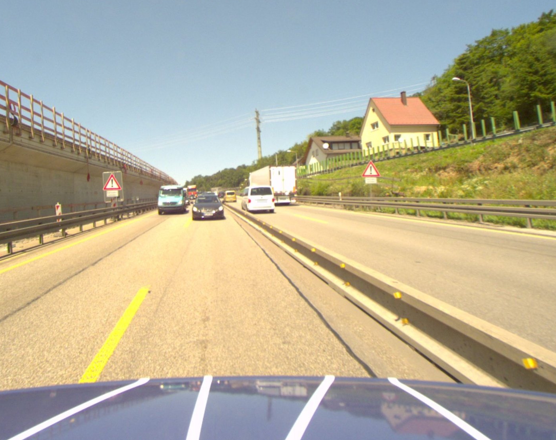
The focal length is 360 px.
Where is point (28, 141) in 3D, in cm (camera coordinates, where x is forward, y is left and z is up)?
(1467, 1162, 361)

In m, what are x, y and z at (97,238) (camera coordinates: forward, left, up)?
(13.12, 7.12, -0.77)

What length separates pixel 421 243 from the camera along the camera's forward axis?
11.4 meters

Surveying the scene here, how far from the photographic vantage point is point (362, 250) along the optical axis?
33.6ft

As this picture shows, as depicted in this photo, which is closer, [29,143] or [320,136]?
[29,143]

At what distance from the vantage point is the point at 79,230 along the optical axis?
16.4 m

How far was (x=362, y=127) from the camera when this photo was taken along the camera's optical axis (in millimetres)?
61708

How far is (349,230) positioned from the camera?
1506 cm

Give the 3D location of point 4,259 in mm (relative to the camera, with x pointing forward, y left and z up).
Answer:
(8935, 7703, -1160)

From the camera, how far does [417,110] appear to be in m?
58.6

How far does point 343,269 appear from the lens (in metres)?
5.63

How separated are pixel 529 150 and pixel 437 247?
16.2 metres

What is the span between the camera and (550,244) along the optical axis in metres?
10.9

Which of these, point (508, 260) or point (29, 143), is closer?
point (508, 260)

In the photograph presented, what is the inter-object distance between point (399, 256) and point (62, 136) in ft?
60.5

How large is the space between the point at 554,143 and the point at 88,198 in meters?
29.0

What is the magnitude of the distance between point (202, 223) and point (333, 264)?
13.5 metres

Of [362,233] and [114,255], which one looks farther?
[362,233]

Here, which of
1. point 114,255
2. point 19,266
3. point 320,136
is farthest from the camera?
point 320,136

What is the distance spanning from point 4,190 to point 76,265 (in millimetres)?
9940

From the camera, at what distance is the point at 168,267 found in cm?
797

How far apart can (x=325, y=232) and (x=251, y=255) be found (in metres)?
5.49

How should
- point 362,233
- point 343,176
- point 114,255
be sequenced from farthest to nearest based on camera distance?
point 343,176, point 362,233, point 114,255
